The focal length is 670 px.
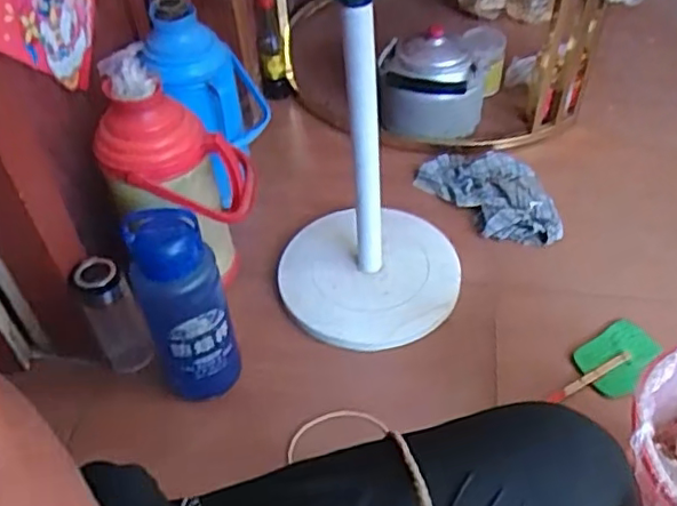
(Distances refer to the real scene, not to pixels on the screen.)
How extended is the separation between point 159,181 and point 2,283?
0.241m

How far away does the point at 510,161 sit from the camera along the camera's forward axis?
1.271 meters

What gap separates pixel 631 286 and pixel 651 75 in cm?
69.3

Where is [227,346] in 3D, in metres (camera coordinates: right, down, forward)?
(-0.150, 0.128, 0.931)

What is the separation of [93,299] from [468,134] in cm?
81.1

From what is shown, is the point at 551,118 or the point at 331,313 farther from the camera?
the point at 551,118

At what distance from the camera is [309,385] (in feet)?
3.351

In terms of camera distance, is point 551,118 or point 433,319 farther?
point 551,118

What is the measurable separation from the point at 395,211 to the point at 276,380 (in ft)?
1.229

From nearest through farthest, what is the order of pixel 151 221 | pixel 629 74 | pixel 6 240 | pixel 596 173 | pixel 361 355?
1. pixel 151 221
2. pixel 6 240
3. pixel 361 355
4. pixel 596 173
5. pixel 629 74

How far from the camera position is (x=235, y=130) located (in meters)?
1.093

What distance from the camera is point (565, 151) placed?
132.8cm

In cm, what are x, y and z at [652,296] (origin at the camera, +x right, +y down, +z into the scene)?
(51.8, 7.2, 106.5)

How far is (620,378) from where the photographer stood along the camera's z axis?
964 mm

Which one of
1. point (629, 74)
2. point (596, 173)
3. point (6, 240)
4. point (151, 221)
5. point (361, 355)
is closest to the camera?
point (151, 221)

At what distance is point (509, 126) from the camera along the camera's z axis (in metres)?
1.395

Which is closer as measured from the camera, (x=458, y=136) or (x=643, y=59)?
(x=458, y=136)

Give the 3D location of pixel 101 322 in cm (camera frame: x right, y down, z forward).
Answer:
(-33.6, 10.0, 99.6)

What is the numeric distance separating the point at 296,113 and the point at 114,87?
58.2 cm

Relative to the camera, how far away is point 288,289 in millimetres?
1081

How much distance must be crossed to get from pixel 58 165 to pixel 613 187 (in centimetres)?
96.0

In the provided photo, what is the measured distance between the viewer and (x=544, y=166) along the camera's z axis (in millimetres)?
1316

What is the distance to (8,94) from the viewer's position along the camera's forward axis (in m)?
0.815
